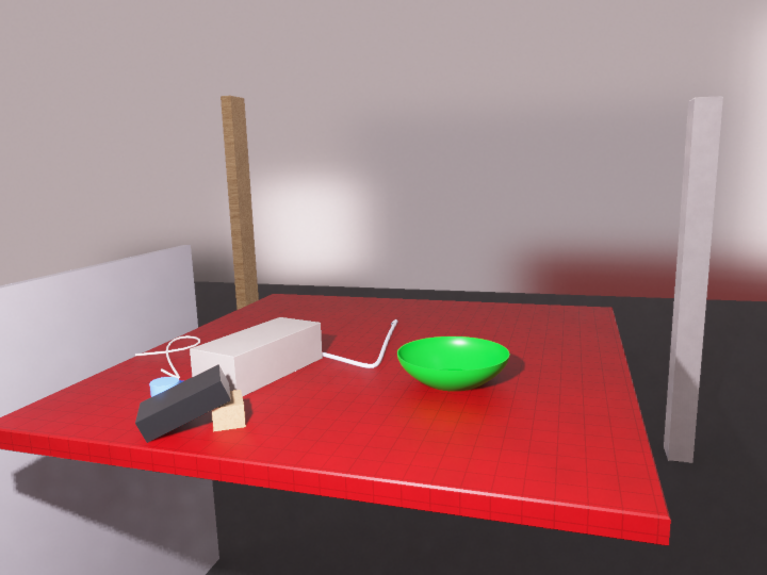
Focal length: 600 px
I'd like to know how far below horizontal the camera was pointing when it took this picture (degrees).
12 degrees.
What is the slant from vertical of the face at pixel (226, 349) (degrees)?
89 degrees.
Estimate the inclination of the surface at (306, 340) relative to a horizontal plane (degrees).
90 degrees.
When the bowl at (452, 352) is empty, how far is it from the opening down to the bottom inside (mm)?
42 mm.
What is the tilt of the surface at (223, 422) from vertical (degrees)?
0 degrees.
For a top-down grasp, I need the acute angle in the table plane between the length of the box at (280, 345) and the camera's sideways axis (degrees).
60 degrees.
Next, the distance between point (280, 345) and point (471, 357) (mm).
300 mm.
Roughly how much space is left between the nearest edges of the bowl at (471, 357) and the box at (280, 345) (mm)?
159 mm.
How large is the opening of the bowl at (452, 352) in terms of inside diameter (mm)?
163 mm.
